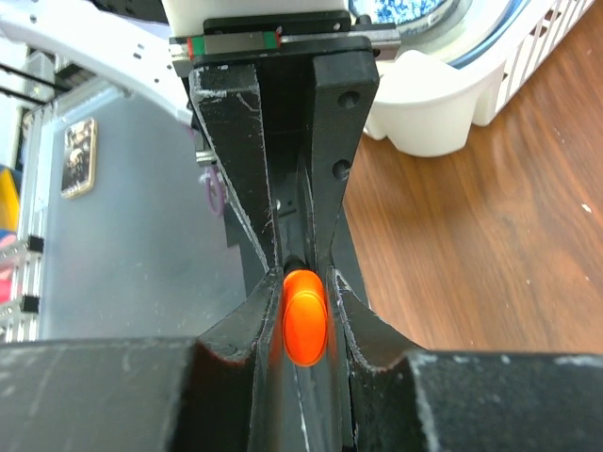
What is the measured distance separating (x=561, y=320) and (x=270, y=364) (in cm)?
35.4

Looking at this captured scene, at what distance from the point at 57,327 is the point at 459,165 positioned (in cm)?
64.1

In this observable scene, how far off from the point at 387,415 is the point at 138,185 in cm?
63.6

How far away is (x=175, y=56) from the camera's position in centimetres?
12.1

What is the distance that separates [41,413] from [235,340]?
0.159 feet

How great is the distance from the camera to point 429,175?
1.366 feet

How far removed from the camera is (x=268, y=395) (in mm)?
69

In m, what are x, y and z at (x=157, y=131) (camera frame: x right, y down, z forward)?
(-0.254, -0.169, 0.619)

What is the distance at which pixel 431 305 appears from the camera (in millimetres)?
378

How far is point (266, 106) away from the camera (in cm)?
14.4

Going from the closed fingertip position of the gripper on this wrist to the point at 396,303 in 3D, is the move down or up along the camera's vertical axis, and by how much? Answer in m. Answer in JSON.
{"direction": "down", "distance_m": 0.058}

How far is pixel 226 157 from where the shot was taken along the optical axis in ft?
0.449

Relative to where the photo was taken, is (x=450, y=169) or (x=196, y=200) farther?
(x=196, y=200)

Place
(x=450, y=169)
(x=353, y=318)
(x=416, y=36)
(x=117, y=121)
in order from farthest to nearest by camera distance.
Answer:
(x=117, y=121) → (x=450, y=169) → (x=416, y=36) → (x=353, y=318)

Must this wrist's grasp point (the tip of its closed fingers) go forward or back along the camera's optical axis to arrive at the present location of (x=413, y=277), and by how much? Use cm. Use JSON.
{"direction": "forward", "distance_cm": 24.4}

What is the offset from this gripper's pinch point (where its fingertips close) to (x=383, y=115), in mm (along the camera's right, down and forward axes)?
(68, -121, 180)

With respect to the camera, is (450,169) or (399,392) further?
(450,169)

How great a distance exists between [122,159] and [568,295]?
26.07 inches

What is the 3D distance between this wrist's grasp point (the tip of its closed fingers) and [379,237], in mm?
283

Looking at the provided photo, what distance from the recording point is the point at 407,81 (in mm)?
353

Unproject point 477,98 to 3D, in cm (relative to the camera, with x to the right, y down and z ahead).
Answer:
(14.1, -11.2, 30.8)

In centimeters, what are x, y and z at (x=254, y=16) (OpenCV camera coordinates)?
(-1.8, -7.0, 12.0)

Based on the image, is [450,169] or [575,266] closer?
[575,266]

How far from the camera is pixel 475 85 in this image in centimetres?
26.1

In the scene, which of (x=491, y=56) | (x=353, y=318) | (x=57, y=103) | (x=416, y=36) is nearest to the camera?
(x=353, y=318)

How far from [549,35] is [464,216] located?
0.191m

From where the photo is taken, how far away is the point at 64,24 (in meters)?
0.326
